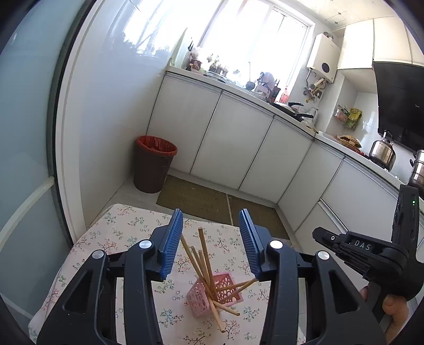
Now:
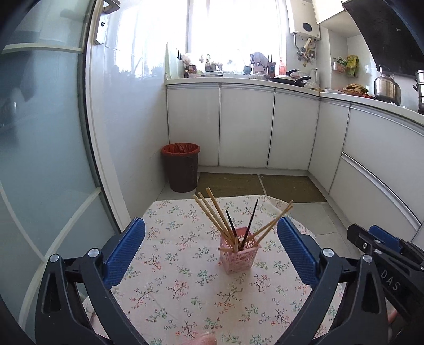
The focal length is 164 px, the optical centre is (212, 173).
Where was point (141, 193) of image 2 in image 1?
[101, 183]
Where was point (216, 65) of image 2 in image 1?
[221, 70]
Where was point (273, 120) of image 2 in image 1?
[261, 146]
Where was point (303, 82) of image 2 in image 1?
[302, 118]
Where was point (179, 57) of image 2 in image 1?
[189, 48]
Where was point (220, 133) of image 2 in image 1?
[202, 141]
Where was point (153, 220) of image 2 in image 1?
[111, 230]
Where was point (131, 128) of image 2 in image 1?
[113, 105]
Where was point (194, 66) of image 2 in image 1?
[199, 63]
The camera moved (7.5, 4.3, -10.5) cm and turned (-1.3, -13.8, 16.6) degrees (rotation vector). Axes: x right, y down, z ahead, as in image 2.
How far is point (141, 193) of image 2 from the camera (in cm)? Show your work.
Same point in image 1: (101, 183)
Lens distortion: too large to triangulate
Depth by eye: about 83.6 cm
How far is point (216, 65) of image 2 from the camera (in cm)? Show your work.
Same point in image 1: (221, 70)
Lens distortion: too large to triangulate
Depth by eye: about 146.6 cm
